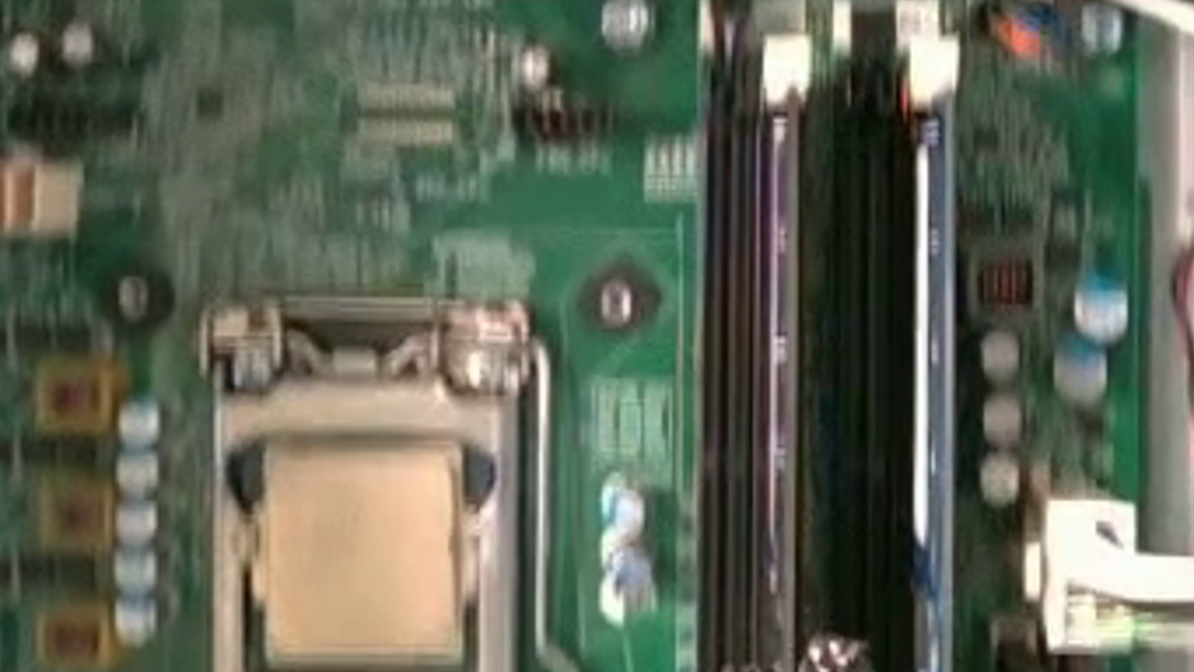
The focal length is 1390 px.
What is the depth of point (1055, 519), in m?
0.193
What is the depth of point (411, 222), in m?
0.216
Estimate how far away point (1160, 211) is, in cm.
22.5
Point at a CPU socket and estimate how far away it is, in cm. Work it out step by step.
Position in the image: (365, 411)
Edge pixels: (215, 519), (516, 519)
Span in pixels = 516 - 215 = 301 px
True span ≈ 4.6 cm
Distance from the camera = focal length * true span / span in pixels = 1390 * 4.6 / 301 = 21.2 cm
